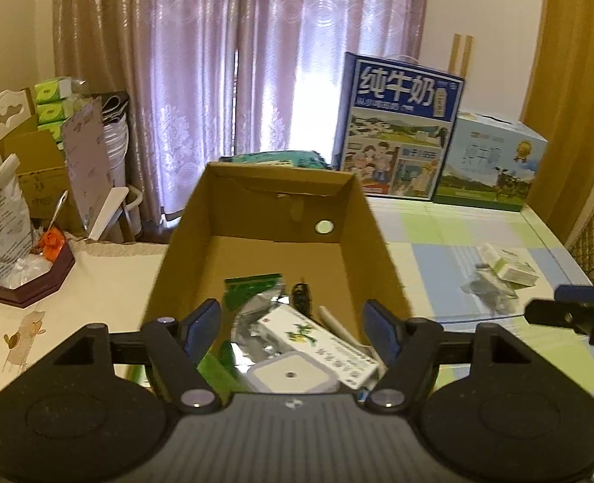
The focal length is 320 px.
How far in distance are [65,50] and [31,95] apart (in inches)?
19.19

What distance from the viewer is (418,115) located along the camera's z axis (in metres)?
0.551

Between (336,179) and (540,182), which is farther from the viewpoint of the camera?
(540,182)

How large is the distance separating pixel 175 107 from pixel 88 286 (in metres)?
1.022

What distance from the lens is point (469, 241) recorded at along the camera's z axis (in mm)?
574

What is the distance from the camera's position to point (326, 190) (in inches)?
18.09

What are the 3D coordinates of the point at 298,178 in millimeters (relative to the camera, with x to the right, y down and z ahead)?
(3, -87, 448)

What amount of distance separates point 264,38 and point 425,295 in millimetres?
1298

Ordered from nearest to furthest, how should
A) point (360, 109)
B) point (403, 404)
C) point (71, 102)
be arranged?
1. point (403, 404)
2. point (360, 109)
3. point (71, 102)

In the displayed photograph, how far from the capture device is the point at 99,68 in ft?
4.079

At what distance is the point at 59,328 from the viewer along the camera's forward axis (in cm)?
61.4

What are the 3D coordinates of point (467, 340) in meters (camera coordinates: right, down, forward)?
(0.053, 0.031, 0.088)

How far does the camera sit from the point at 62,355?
6.8cm

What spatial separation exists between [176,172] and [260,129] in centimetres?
50.0

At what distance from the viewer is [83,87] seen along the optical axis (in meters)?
0.973

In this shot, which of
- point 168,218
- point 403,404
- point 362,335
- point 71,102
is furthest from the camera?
point 168,218

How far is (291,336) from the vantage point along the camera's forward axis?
31.1 centimetres

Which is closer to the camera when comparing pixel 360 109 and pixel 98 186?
pixel 360 109

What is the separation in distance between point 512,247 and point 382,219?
0.958ft

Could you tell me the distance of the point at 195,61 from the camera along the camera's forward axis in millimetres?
1289

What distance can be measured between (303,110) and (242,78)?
0.329 m

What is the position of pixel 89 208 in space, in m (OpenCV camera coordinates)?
(-0.726, -0.109, 0.968)

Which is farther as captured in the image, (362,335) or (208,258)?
(208,258)
